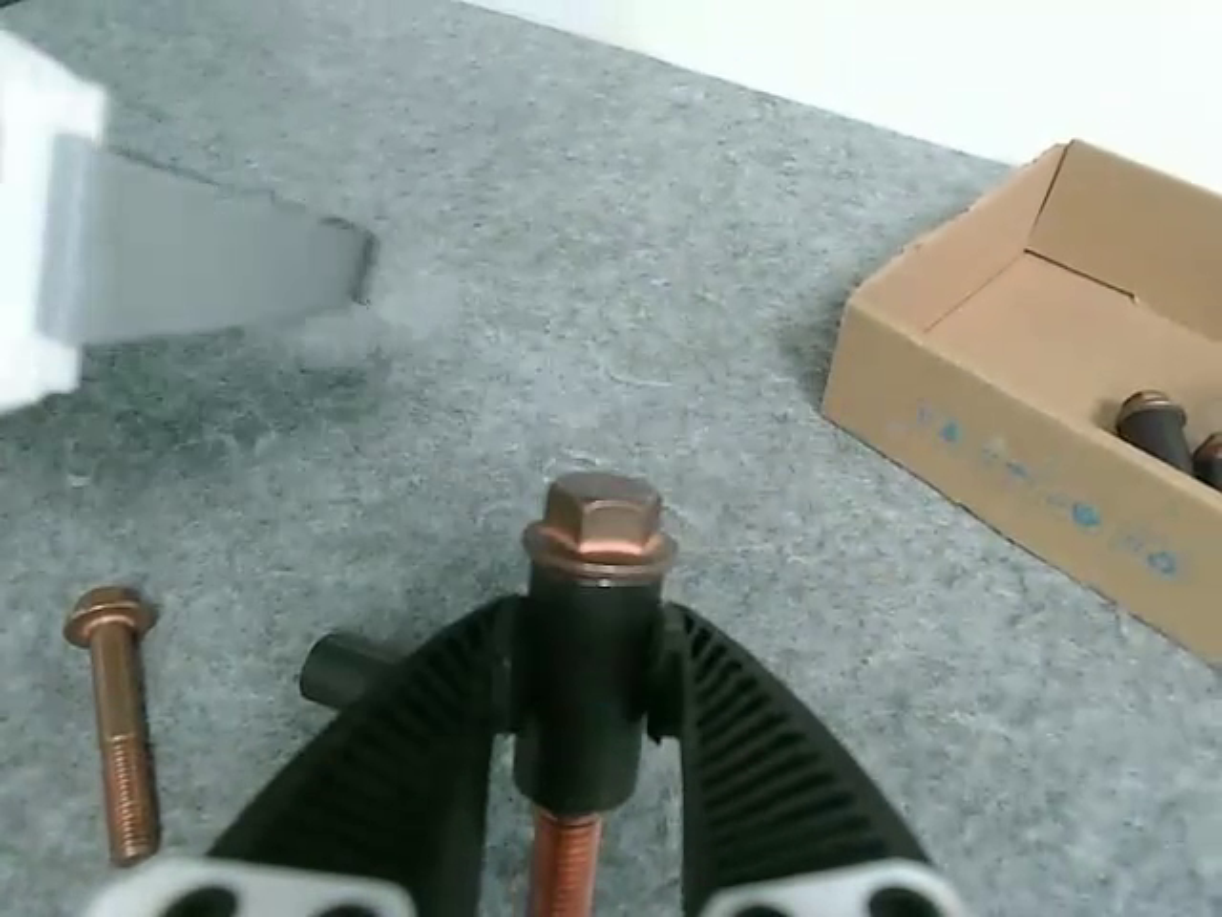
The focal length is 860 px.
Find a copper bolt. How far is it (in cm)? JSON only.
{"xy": [602, 522], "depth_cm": 11.3}
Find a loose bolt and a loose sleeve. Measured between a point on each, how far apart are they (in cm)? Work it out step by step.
Loose bolt: at (115, 717), depth ≈ 21.7 cm
Loose sleeve: at (348, 669), depth ≈ 22.2 cm
Offset in the image plane ≈ 5.8 cm
Depth offset = 22.2 - 21.7 = 0.5 cm
Distance = √(offset in the image plane² + depth offset²) = √(5.8² + 0.5²) = 5.8 cm
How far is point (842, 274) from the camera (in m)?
0.365
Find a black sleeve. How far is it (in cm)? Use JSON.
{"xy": [583, 660], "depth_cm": 11.4}
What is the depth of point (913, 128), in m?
0.453
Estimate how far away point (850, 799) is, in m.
0.087
